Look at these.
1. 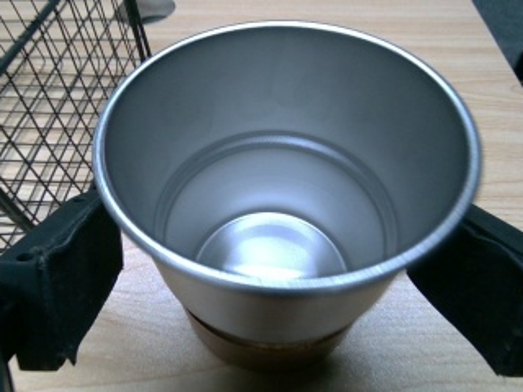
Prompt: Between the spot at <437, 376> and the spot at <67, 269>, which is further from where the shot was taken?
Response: spot at <437, 376>

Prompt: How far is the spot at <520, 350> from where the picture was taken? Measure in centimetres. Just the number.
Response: 6.5

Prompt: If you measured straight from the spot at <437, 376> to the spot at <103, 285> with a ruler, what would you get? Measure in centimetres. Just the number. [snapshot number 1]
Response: 11.1

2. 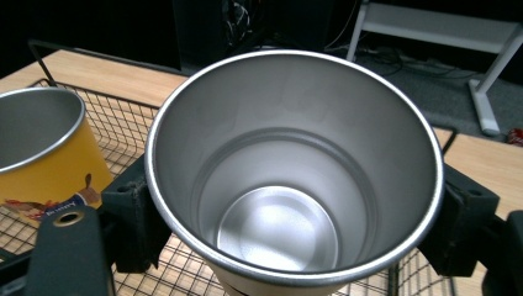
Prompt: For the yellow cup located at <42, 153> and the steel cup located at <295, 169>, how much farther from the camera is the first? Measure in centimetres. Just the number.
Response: 3.8

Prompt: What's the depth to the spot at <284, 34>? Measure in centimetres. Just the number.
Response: 174.2

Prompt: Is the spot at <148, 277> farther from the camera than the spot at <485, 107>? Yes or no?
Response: No.

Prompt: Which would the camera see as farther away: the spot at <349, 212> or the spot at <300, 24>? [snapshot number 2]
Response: spot at <300, 24>

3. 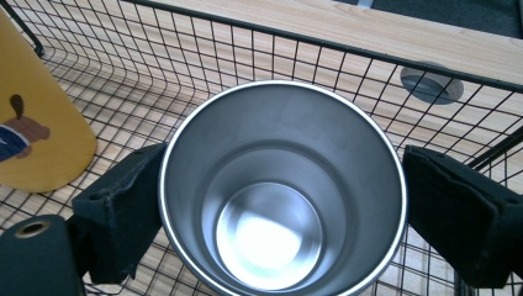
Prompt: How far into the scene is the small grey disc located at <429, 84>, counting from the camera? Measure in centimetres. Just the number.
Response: 22.3

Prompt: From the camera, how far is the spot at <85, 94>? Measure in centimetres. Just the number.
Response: 22.0

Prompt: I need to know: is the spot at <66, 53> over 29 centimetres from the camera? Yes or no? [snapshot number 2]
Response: Yes.

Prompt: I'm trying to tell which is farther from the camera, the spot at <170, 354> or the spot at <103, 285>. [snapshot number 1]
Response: spot at <170, 354>

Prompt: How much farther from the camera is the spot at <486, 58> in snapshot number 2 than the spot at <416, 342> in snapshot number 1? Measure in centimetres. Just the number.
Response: 145.5

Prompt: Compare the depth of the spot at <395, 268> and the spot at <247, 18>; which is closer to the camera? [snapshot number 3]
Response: spot at <395, 268>

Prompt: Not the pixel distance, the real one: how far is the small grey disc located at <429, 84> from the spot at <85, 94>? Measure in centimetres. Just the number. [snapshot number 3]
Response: 28.6

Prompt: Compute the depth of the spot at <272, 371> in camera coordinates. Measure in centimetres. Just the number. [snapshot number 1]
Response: 11.9

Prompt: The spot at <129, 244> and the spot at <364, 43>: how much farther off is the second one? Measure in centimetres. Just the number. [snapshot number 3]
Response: 18.1

